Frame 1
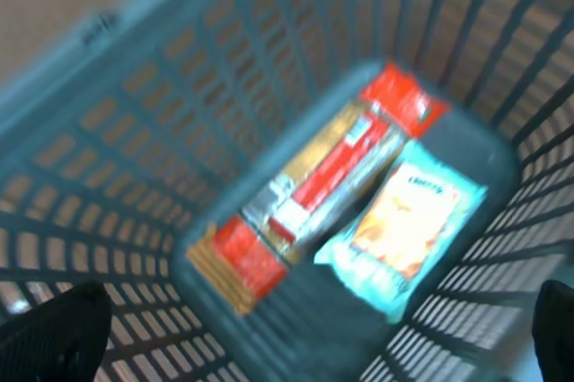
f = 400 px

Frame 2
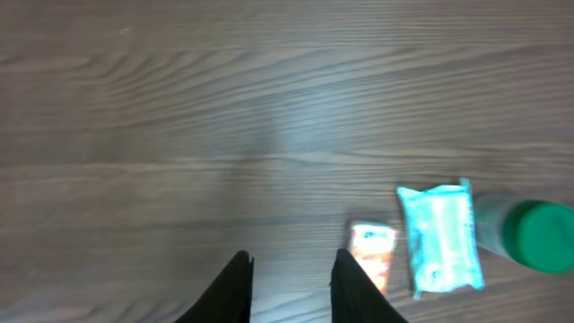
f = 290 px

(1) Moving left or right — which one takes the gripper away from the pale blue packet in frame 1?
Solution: Left.
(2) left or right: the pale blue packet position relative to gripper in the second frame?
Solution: Right.
